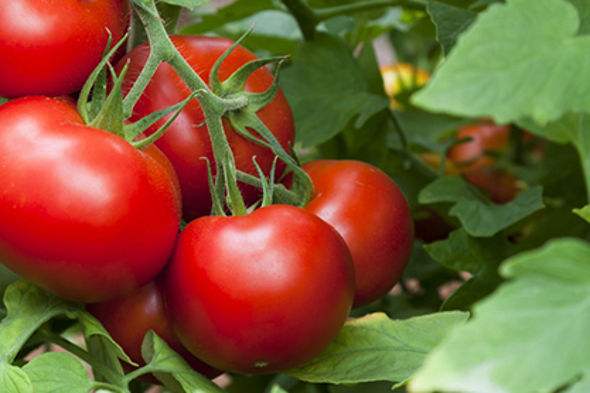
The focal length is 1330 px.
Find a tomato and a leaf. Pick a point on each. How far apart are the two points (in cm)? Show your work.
Tomato: pixel (68, 201), depth: about 45.5 cm
Leaf: pixel (378, 348), depth: about 49.1 cm
Difference in the image plane: about 12.5 cm
Depth difference = 49.1 - 45.5 = 3.6 cm
Total distance = sqrt(difference in the image plane^2 + depth difference^2) = sqrt(12.5^2 + 3.6^2) = 13.0 cm
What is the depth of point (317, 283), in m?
0.471
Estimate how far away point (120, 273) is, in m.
0.470
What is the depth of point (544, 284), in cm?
38.1
